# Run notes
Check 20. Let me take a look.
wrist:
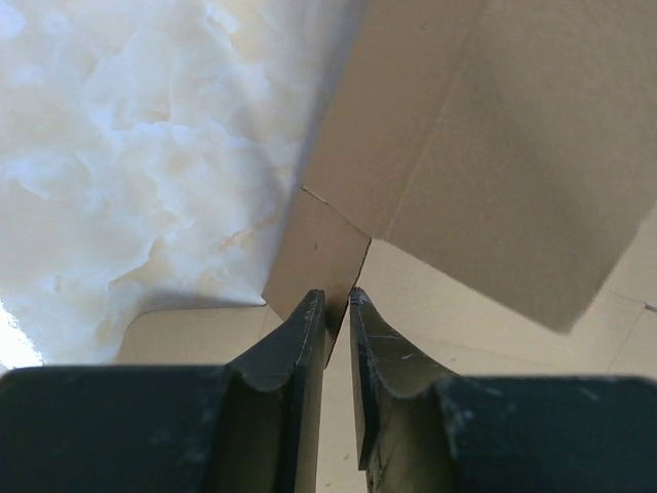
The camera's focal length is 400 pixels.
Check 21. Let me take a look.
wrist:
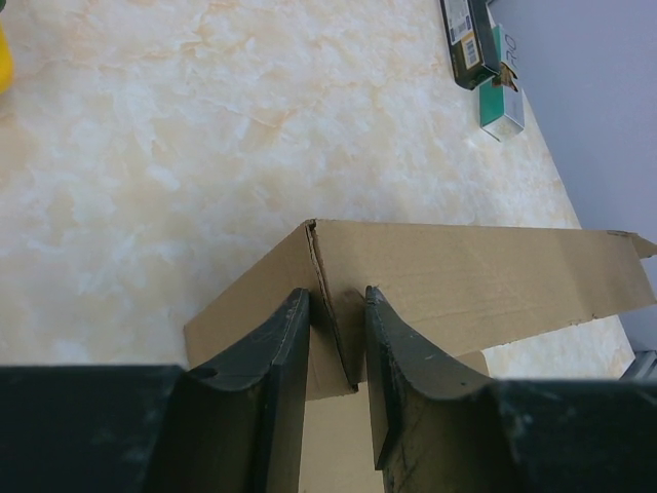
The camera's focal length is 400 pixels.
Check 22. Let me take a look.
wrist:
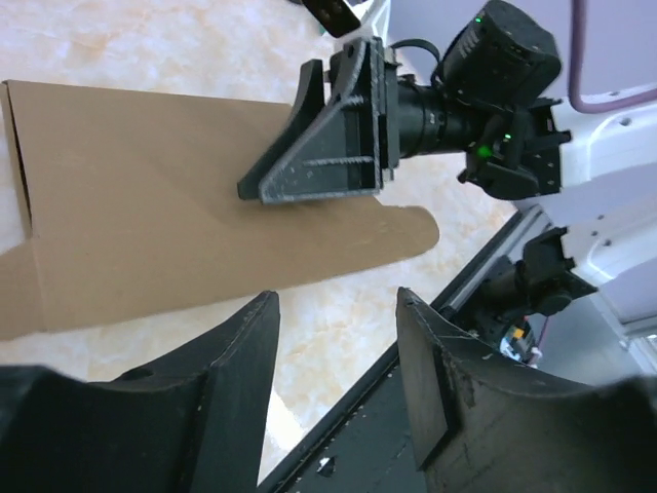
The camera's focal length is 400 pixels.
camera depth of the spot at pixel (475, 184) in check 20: 4in
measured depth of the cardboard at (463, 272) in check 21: 7in
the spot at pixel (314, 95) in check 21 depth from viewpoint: 16in
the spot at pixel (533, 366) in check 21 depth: 20in
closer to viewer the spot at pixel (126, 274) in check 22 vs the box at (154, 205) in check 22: the spot at pixel (126, 274) in check 22
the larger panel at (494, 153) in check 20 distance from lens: 4in
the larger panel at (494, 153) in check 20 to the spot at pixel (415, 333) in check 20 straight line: 5in
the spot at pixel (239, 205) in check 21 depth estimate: 13in
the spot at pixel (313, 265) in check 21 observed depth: 6in
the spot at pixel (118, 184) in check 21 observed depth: 11in
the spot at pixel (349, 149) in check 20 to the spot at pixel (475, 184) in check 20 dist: 2in
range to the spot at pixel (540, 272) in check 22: 19in
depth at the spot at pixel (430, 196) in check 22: 25in
